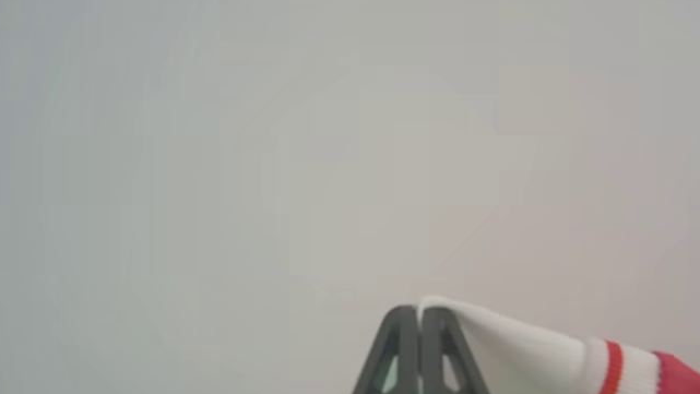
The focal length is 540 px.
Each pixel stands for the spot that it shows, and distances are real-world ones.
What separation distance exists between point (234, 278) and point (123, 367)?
62 millimetres

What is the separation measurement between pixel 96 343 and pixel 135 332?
0.017 m

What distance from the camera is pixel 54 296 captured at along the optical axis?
24.9 centimetres

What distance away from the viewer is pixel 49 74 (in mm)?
248

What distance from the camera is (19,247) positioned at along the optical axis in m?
0.246

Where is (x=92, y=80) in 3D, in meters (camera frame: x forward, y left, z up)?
(0.252, 0.110, 0.050)

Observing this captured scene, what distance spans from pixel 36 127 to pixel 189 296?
9.6cm

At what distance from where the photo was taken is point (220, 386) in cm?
26.4

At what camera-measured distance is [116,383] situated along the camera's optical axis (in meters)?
0.254

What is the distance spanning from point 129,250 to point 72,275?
0.082 feet

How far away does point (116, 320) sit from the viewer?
0.254 metres

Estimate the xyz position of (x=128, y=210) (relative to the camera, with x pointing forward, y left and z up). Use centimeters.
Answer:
(25.4, 9.8, -0.7)

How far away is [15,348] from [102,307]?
38 millimetres

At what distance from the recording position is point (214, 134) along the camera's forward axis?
262mm

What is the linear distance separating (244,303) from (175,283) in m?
0.032

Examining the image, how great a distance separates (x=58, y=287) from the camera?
249 millimetres

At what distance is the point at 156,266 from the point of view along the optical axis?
0.257 metres

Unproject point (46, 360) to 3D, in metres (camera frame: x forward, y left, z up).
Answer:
(0.249, 0.132, -0.072)
